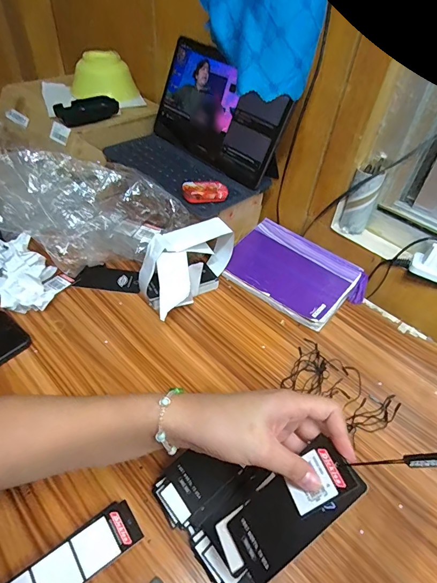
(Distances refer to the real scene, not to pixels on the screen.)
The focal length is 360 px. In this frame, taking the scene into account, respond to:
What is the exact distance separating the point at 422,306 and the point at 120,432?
0.49 meters

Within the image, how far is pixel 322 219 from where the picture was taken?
0.61 metres

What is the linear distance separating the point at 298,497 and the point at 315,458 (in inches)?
1.20

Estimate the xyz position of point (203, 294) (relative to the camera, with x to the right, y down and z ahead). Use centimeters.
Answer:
(-2.4, 0.5, 56.5)

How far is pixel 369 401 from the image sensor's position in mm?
460

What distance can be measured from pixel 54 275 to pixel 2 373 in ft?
0.58

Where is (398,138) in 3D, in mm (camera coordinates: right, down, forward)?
(262, -223, 525)

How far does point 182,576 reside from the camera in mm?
320

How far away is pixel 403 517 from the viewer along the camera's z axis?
366mm

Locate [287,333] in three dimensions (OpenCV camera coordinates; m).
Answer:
(0.102, 0.062, 0.529)

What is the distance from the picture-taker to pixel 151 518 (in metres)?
0.35

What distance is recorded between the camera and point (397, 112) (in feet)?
1.66

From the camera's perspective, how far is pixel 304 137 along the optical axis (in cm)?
56.8

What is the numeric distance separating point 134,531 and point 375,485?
0.832 feet

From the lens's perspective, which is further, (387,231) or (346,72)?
(387,231)

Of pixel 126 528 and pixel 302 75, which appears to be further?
pixel 302 75

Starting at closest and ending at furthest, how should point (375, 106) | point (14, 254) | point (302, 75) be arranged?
point (302, 75), point (375, 106), point (14, 254)

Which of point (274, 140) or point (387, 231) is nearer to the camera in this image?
point (274, 140)

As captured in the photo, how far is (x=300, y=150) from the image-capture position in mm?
585

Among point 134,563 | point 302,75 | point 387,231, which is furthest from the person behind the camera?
point 387,231

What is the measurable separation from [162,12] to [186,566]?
32.95 inches

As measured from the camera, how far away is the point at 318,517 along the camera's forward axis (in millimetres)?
259

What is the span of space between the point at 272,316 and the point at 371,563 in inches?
12.16
